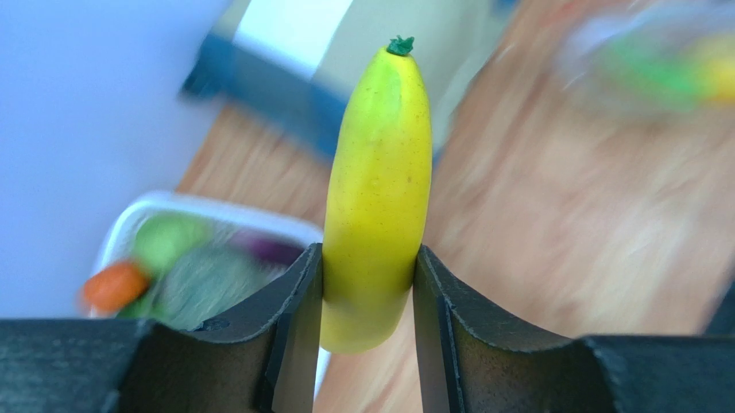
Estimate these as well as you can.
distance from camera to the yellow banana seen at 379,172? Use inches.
4.4
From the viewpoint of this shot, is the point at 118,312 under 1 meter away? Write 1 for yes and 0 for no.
1
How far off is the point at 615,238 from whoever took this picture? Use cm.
43.0
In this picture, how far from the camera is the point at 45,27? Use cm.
39.6
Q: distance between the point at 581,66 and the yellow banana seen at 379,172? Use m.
0.486
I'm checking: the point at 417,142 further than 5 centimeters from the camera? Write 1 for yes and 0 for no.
1
